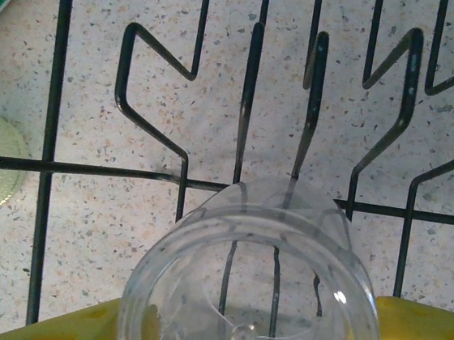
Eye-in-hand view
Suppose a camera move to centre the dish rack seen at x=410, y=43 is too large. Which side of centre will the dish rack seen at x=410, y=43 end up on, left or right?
Left
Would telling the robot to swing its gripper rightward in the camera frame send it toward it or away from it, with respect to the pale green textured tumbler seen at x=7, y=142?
Away from it
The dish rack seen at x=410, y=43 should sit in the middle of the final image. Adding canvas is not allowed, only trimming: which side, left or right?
Left
